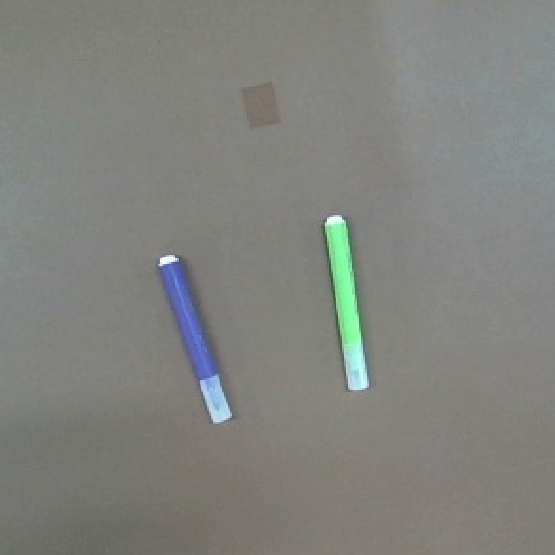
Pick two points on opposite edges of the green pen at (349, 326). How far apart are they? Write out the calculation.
Actual span ≈ 13.4 cm
Opposite edges: (334, 215), (359, 390)
Apparent span = √((359 − 334)² + (390 − 215)²) = 177 px
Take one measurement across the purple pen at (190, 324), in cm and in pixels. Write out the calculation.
Actual span ≈ 13.4 cm
Opposite edges: (167, 255), (222, 421)
Apparent span = √((222 − 167)² + (421 − 255)²) = 175 px
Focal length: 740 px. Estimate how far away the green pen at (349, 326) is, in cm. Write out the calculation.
Distance from the camera = focal length × actual span / apparent span = 740 × 13.4 / 177 = 56.0 cm
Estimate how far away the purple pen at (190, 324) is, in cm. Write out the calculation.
Distance from the camera = focal length × actual span / apparent span = 740 × 13.4 / 175 = 56.7 cm
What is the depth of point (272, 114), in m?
0.544
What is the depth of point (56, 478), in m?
0.585
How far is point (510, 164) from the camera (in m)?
0.550
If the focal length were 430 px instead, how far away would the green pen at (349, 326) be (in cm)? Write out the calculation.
Distance from the camera = focal length × actual span / apparent span = 430 × 13.4 / 177 = 32.6 cm
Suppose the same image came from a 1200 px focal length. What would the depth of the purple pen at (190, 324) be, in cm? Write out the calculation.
Distance from the camera = focal length × actual span / apparent span = 1200 × 13.4 / 175 = 91.9 cm
